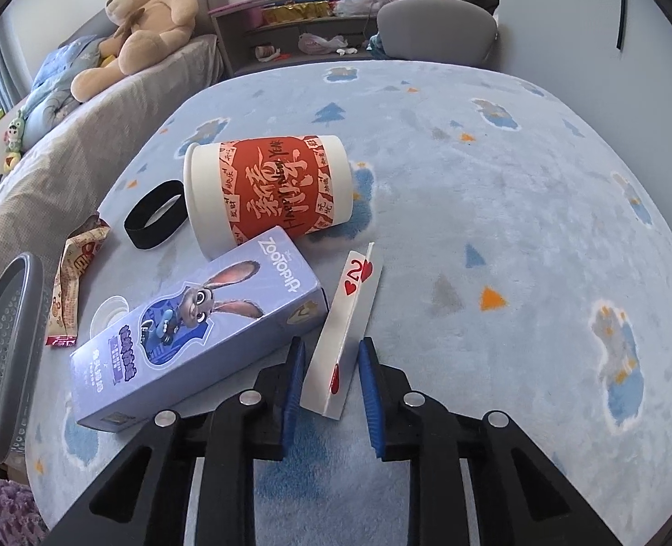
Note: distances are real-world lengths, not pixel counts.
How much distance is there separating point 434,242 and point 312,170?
0.270 feet

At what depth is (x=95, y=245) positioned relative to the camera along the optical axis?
0.180 metres

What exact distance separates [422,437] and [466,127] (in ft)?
0.927

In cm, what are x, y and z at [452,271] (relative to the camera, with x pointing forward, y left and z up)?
(14.7, -6.5, 0.1)

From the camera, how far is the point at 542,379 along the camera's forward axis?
107mm

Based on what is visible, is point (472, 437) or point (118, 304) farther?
point (118, 304)

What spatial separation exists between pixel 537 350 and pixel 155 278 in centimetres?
23.8

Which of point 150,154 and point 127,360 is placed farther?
point 150,154

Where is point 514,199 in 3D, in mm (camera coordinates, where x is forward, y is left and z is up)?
(176, -135, 56)

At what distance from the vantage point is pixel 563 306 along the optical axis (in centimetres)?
12.6

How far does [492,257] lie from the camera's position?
150mm

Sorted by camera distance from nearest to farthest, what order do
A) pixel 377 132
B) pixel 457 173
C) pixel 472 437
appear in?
pixel 472 437 → pixel 457 173 → pixel 377 132

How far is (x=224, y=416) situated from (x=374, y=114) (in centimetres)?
28.8

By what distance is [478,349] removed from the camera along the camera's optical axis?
4.79 inches

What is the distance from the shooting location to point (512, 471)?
0.146ft

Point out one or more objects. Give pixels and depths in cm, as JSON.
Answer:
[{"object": "desk", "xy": [492, 225], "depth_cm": 16.3}]

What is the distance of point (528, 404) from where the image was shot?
0.333 feet

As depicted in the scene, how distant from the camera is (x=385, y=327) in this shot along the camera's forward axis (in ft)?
0.439
